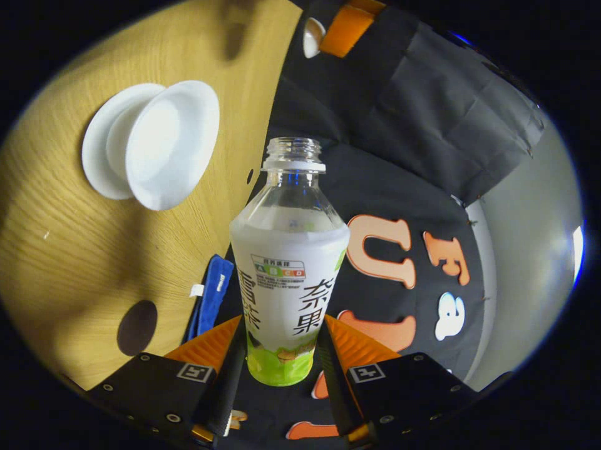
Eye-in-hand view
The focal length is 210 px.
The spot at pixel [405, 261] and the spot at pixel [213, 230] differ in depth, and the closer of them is the spot at pixel [213, 230].
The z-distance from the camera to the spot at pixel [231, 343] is 9.0 cm.
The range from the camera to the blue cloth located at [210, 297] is 38.0 cm.
